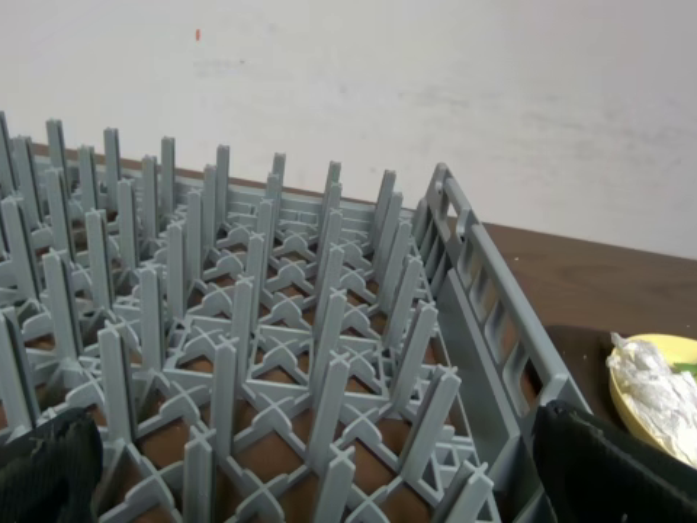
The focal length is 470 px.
I want to know how far the spot at <553, 64> is from the camera. I need it in cm. Digits only.
Answer:
53.8
Estimate depth: the spot at <283, 218>. I need it in cm. Digits only.
Answer:
47.6
Along the viewing direction, how far away is the spot at <379, 416> in cm? Digits only.
Answer:
29.7
Let me know the depth of the spot at <21, 468>. I need it in cm. Digits only.
Answer:
6.7
which is deeper the spot at <523, 233> or the spot at <389, 417>
Answer:
spot at <523, 233>
i need the depth for the spot at <673, 69>
I need it in cm. Digits only.
Answer:
54.0
